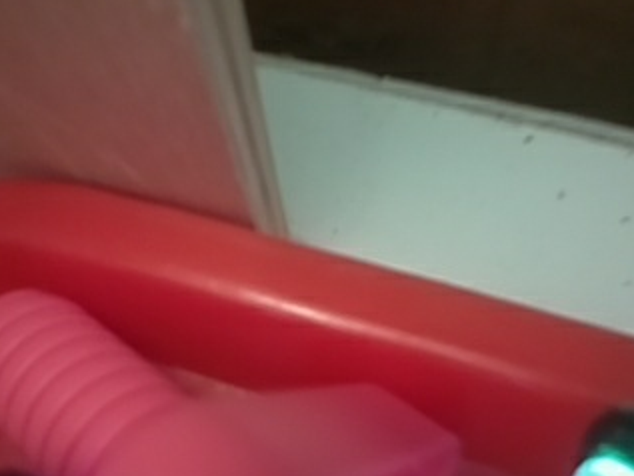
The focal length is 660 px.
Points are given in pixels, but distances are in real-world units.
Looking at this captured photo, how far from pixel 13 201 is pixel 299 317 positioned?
0.04m

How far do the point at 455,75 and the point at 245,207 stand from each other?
0.06 m

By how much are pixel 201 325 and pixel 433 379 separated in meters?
0.03

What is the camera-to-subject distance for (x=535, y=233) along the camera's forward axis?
10.5cm

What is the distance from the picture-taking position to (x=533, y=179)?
0.11m

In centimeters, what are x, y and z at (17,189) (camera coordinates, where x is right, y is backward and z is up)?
(-4.0, -8.9, 0.7)

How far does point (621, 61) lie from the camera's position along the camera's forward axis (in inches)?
4.60

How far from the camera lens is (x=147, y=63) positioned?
0.206 feet

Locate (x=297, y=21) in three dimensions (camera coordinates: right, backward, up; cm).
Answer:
(-0.4, -13.1, 4.2)

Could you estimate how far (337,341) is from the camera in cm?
7.8

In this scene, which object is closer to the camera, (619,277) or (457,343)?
(457,343)

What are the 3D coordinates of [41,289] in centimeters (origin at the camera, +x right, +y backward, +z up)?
(-3.8, -8.9, -0.7)

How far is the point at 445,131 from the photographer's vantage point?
11.4 centimetres

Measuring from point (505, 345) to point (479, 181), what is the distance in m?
0.04

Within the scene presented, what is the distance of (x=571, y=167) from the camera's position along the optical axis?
0.11 meters

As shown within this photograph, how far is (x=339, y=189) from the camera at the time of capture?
0.360 feet

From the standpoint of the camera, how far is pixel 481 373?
0.07 meters

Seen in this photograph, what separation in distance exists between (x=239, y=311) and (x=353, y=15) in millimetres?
71
